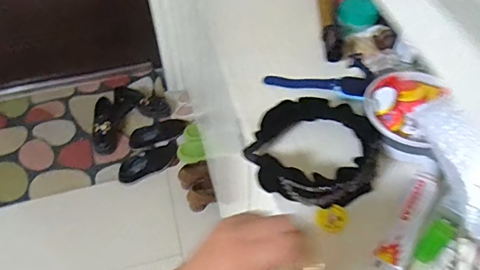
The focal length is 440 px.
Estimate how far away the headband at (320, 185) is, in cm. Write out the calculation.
Edges: (243, 152), (379, 152)
True size ≈ 16.7 cm
Apparent size = 379 − 243 = 136 px
Depth = focal length × true size ÷ apparent size = 440 × 16.7 ÷ 136 = 54.0 cm
